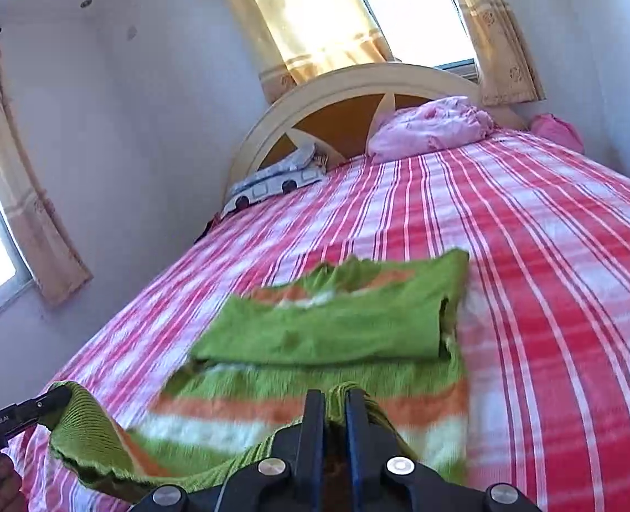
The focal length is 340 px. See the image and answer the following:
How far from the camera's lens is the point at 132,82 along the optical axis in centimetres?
199.4

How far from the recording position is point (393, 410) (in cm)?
25.2

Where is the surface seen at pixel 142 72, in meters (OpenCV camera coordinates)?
(-1.223, -1.362, 1.958)

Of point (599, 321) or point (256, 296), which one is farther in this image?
point (256, 296)

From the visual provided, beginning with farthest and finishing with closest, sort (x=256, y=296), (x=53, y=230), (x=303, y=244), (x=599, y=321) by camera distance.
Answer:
(x=53, y=230) > (x=303, y=244) > (x=256, y=296) > (x=599, y=321)

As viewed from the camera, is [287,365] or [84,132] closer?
[287,365]

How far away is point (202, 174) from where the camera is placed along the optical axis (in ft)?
7.211

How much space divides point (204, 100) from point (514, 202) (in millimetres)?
2019

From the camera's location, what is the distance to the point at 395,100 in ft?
5.418

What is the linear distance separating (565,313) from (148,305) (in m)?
0.963

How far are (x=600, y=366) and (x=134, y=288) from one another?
2.120 metres

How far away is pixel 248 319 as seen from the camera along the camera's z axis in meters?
0.496

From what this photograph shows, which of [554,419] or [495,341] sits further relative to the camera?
[495,341]

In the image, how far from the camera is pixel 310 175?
1.673 meters

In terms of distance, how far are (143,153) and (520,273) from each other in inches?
98.38

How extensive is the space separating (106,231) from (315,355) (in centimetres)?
189.5

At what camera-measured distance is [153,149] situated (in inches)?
86.42

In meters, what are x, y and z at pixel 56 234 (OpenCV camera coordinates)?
(-1.305, -0.166, 1.360)

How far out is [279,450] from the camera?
7.9cm

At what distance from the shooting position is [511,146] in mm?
983

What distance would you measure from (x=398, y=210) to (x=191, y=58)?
6.353 ft

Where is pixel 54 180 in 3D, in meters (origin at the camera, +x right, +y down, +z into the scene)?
(-1.433, -0.483, 1.450)

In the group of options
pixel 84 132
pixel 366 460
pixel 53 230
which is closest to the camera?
pixel 366 460
